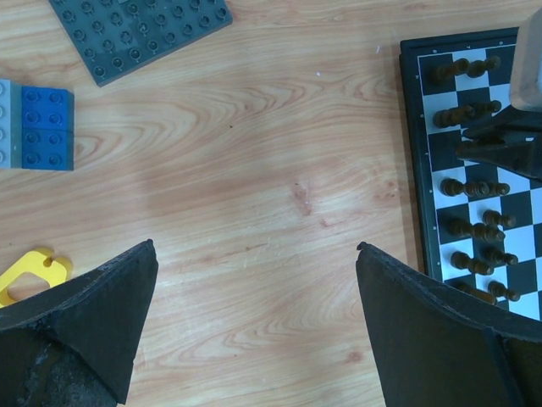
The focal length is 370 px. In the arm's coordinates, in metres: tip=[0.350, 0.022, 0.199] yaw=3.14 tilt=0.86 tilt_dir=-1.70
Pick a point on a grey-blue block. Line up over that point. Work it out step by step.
Grey-blue block: at (124, 31)
Going straight down, the gripper lands at: (227, 217)
Error right in the image ≈ -0.086 m
Error up in the image ≈ 0.153 m
Image right, in the arm's axes = (cos(yaw), sin(yaw)) = (cos(3.14), sin(3.14)) = (-1.000, 0.002)
Image up, in the arm's axes = (-sin(yaw), cos(yaw)) = (-0.002, -1.000)
Move = error right * image right + error up * image up = -0.086 * (-1.000, 0.002) + 0.153 * (-0.002, -1.000) = (0.086, -0.153) m
Target = tip + move = (0.350, 0.022) + (0.086, -0.153) = (0.436, -0.131) m
Length of the move = sqrt(0.086^2 + (-0.153)^2) = 0.176 m
Lined up before moving (within 0.02 m)? 0.176 >= 0.02, so no
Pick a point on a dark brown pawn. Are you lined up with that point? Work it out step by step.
Dark brown pawn: at (499, 290)
Going straight down, the gripper lands at: (227, 217)
Error right in the image ≈ 0.267 m
Error up in the image ≈ -0.072 m
Image right, in the arm's axes = (cos(yaw), sin(yaw)) = (cos(3.14), sin(3.14)) = (-1.000, 0.002)
Image up, in the arm's axes = (-sin(yaw), cos(yaw)) = (-0.002, -1.000)
Move = error right * image right + error up * image up = 0.267 * (-1.000, 0.002) + (-0.072) * (-0.002, -1.000) = (-0.267, 0.073) m
Target = tip + move = (0.350, 0.022) + (-0.267, 0.073) = (0.083, 0.095) m
Length of the move = sqrt((-0.267)^2 + 0.073^2) = 0.277 m
Lined up (within 0.02 m)? 0.277 >= 0.02, so no
